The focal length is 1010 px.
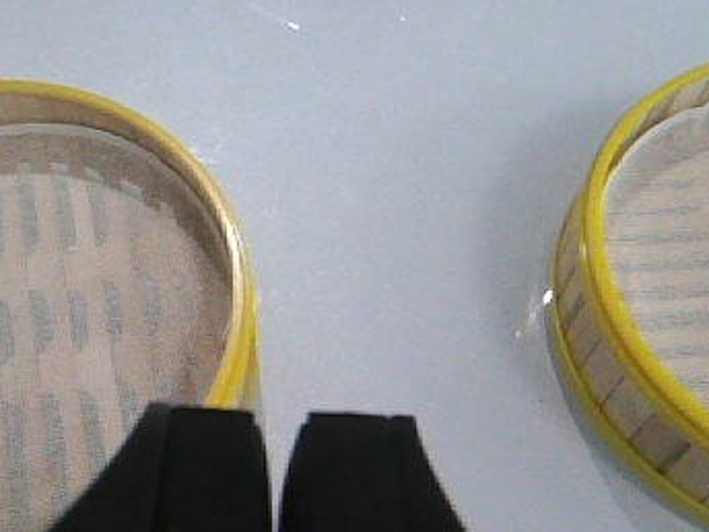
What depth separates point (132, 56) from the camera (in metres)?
0.54

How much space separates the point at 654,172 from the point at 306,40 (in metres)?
0.20

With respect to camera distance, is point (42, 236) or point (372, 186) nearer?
point (42, 236)

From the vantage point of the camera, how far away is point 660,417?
1.320 feet

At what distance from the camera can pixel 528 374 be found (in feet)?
1.52

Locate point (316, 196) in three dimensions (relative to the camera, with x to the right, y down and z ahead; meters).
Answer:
(-0.019, -0.035, 0.505)

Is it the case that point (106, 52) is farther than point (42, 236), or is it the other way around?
point (106, 52)

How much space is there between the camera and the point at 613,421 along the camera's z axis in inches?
17.13

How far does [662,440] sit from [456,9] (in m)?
0.27

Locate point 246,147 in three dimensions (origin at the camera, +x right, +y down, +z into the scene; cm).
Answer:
(-5.6, -6.1, 51.7)

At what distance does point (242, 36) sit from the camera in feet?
1.81

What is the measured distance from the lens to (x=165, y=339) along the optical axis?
43.6 cm

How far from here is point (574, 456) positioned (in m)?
0.45

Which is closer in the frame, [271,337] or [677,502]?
[677,502]

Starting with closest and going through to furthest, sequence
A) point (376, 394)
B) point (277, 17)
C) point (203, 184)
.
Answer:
point (203, 184) < point (376, 394) < point (277, 17)

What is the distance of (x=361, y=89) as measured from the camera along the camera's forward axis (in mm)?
538

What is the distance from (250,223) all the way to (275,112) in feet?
0.23

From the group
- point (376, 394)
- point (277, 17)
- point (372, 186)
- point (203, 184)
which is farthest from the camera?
point (277, 17)

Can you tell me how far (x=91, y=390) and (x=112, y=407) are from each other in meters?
0.01

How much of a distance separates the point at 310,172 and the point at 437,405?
0.450 ft

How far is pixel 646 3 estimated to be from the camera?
57.9cm

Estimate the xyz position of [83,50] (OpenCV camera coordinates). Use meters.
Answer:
(-0.147, -0.117, 0.540)

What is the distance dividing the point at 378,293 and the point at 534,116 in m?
0.14
